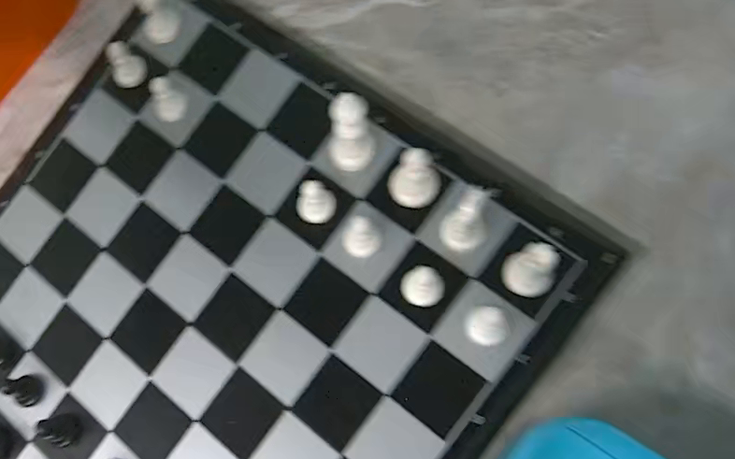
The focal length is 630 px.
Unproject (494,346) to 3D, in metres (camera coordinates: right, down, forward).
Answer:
(0.053, 0.050, 0.291)

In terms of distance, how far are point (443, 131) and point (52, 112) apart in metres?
0.223

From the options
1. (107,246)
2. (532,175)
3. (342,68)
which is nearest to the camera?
(107,246)

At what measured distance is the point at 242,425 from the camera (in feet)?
0.925

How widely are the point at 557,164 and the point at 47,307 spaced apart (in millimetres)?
262

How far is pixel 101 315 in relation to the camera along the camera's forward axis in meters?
0.302

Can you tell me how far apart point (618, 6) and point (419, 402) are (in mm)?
209

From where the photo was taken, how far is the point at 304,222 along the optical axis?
0.313m

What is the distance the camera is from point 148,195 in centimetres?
32.3

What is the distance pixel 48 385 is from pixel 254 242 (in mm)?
127

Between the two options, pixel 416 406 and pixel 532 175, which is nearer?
pixel 416 406

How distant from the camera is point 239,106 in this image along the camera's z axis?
33.6 centimetres

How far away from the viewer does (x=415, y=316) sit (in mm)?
297

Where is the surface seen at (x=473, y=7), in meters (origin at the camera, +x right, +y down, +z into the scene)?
(0.049, -0.103, 0.366)

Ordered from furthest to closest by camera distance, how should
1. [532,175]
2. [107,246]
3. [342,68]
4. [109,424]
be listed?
1. [342,68]
2. [532,175]
3. [107,246]
4. [109,424]

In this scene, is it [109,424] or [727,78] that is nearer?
[109,424]

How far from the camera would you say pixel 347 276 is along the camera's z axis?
0.304 metres

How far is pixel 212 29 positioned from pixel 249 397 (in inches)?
7.41

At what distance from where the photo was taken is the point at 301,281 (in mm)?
304

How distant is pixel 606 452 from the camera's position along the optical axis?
28.7cm

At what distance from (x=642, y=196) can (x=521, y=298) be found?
2.99 inches

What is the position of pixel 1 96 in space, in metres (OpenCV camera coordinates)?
(-0.222, -0.077, 0.363)

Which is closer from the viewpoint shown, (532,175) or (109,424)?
(109,424)
